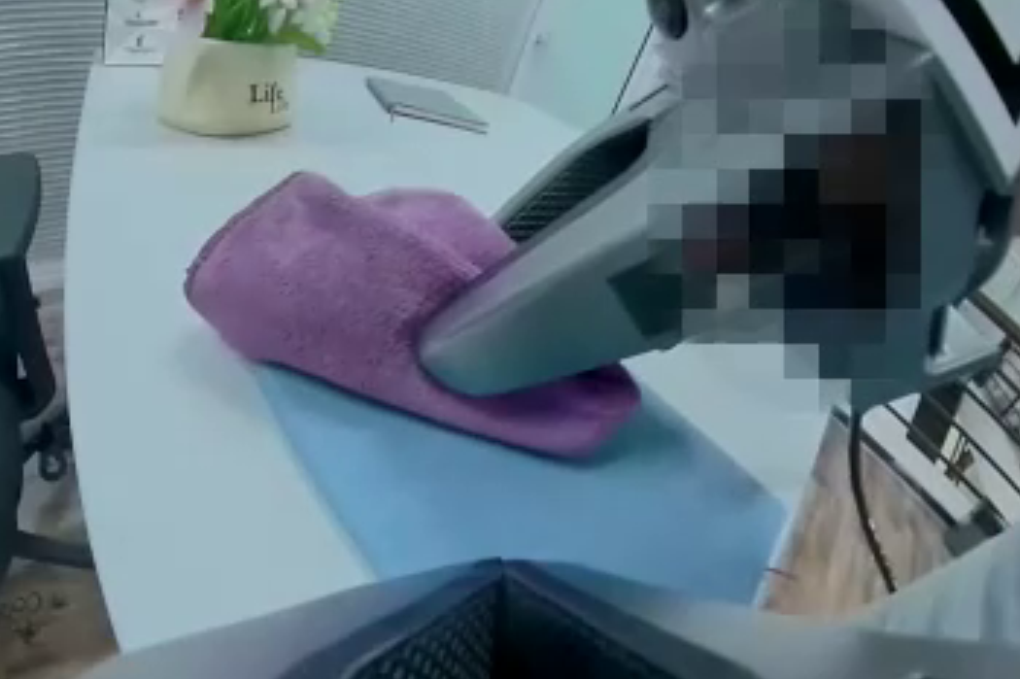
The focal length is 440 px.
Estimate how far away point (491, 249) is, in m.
0.132
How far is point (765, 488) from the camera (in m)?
0.184
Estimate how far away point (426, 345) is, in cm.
12.9
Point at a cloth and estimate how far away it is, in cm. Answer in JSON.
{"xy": [362, 289], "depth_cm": 13.1}
